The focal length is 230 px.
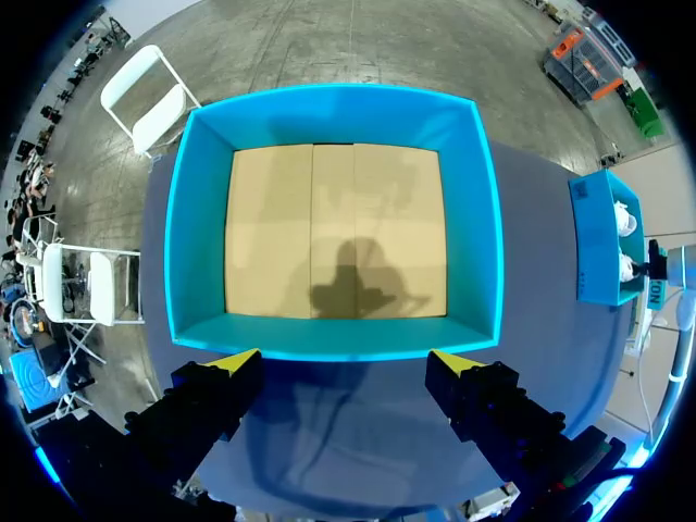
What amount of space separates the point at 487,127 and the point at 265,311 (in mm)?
1675

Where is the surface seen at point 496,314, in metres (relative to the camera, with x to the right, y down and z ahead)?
(0.161, 0.052, 0.205)

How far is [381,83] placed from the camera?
1.12 meters

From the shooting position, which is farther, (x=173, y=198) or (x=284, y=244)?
(x=284, y=244)

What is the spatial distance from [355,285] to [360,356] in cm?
14.6

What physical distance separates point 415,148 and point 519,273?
29.8 cm

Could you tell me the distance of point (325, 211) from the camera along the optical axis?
1.106 feet

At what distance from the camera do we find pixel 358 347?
0.723 ft

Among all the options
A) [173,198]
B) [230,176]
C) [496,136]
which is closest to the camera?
[173,198]

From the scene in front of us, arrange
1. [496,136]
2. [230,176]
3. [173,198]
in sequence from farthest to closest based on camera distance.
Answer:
[496,136] > [230,176] > [173,198]

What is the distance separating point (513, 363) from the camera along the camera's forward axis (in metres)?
0.35

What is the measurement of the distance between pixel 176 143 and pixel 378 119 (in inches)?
63.07

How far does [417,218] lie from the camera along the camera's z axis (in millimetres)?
338

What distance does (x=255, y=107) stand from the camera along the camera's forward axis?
224 mm

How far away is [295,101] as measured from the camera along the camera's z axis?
0.738 feet

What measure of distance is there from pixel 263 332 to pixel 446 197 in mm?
328

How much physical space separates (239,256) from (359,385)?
285 millimetres

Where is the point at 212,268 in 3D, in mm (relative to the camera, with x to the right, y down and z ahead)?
(-198, 2, 301)

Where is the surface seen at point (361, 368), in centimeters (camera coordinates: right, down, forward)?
(2.5, 16.3, 34.4)

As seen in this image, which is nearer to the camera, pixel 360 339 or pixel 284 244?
pixel 360 339

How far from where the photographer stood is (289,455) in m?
0.34

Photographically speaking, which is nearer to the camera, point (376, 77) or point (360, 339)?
point (360, 339)

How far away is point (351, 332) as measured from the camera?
10.81 inches
